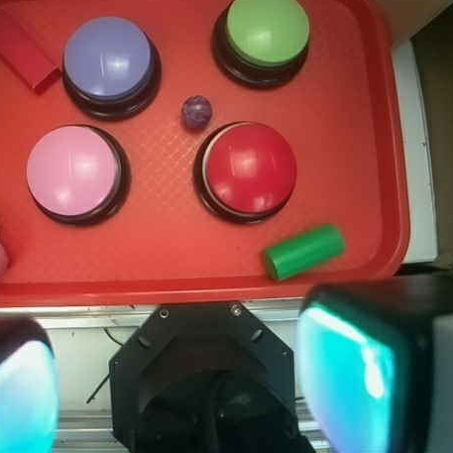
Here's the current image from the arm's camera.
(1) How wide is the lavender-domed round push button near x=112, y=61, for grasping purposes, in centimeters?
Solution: approx. 7.8 cm
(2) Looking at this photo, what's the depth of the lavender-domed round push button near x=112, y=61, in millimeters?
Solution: approx. 257 mm
